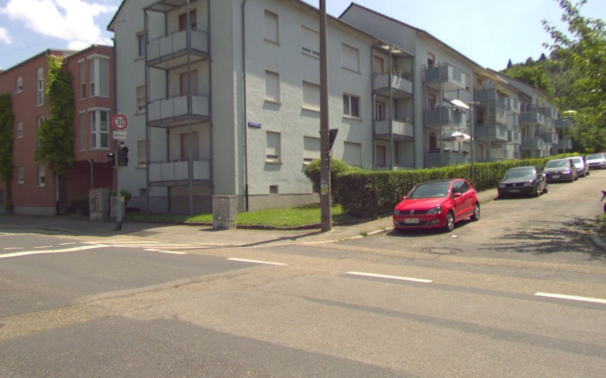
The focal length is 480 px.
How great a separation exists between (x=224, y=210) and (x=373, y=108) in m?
16.1

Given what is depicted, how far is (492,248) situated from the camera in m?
11.5

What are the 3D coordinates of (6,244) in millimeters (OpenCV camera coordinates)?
(-9476, 1730, 14672)

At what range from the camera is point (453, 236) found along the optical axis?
13939mm

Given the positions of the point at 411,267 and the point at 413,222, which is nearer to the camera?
the point at 411,267

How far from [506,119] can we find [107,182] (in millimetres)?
33143

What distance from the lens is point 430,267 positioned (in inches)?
383

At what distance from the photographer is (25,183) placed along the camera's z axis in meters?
28.0

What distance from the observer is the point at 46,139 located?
82.4 ft

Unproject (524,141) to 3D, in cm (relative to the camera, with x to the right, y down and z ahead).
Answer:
(2466, -518, 5597)

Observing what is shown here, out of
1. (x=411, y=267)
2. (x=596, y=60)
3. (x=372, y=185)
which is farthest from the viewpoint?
(x=372, y=185)

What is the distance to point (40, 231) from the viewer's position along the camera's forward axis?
1975cm

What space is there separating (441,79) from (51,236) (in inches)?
980

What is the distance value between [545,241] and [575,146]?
209 ft

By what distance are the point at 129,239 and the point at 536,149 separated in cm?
4802

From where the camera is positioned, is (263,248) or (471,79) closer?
(263,248)

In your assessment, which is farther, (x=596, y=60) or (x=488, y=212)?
(x=488, y=212)

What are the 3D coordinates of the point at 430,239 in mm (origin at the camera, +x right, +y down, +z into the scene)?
(3443, 1332, 13469)

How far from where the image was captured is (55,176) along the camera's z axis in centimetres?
2598

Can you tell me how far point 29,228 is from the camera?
22.1 metres

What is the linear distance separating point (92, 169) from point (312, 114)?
13.6 metres

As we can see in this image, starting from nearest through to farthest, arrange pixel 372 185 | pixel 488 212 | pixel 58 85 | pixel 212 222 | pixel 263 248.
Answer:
pixel 263 248
pixel 372 185
pixel 212 222
pixel 488 212
pixel 58 85

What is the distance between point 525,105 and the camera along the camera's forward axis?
186 ft
